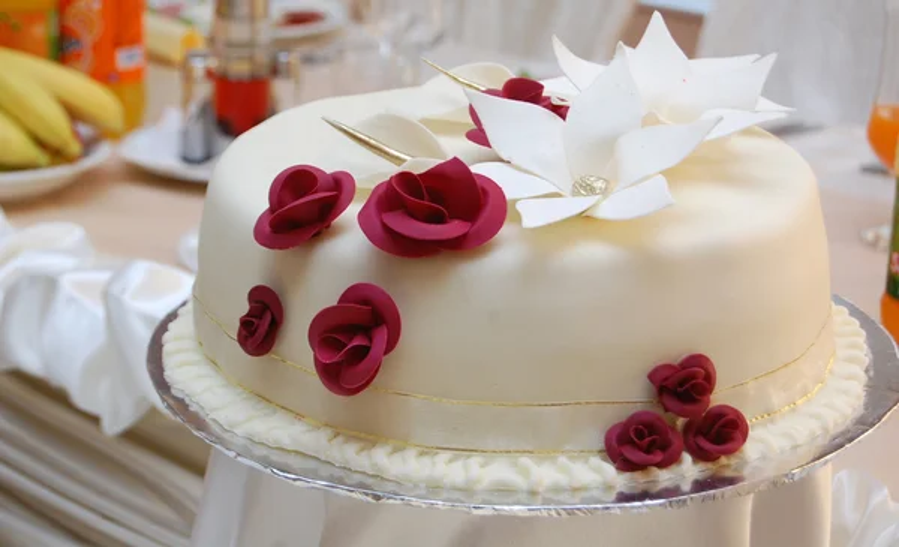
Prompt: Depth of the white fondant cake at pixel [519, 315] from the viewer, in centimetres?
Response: I'd say 75.6 centimetres.

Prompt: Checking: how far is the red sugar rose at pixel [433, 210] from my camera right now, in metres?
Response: Close to 0.749 metres.

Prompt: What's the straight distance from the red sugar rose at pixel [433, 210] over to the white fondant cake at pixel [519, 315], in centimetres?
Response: The distance is about 5.9 centimetres.

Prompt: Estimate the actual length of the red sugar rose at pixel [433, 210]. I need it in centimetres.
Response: It comes to about 6.3 centimetres.

